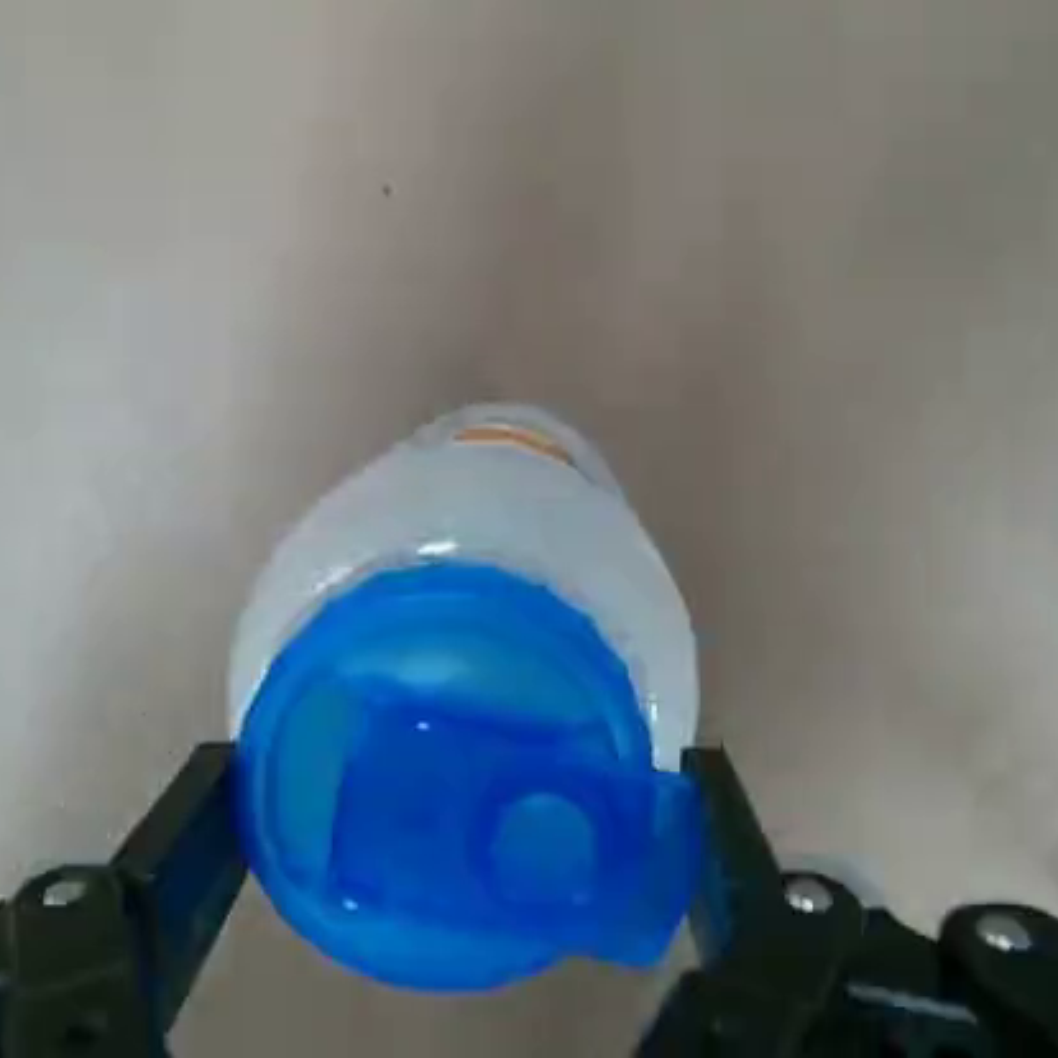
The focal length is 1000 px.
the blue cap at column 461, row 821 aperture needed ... 59 mm
